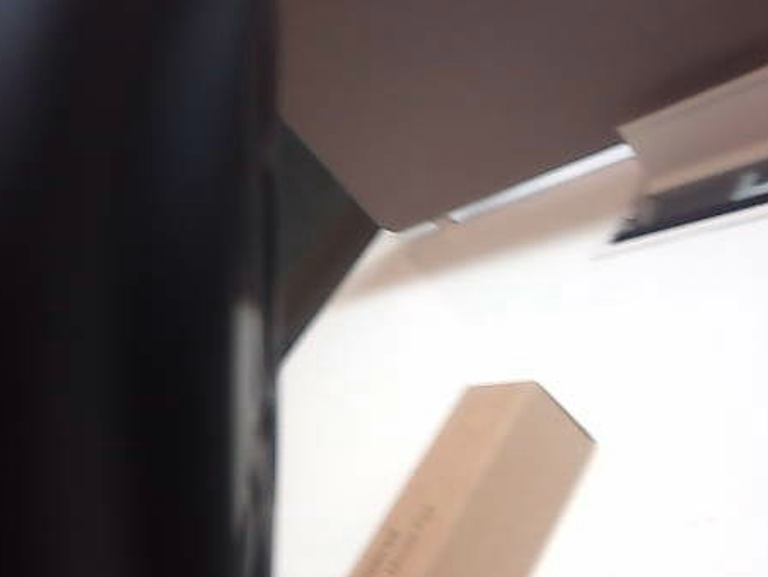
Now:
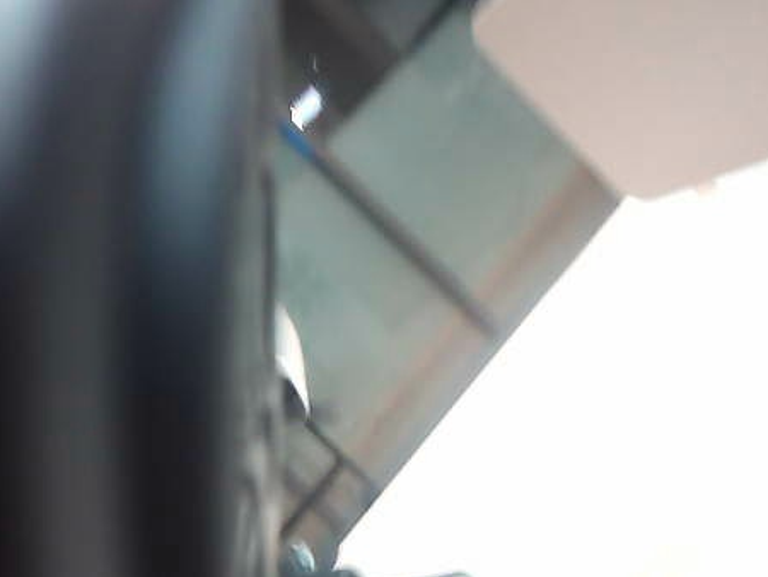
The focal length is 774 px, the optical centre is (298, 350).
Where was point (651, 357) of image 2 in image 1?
[405, 373]
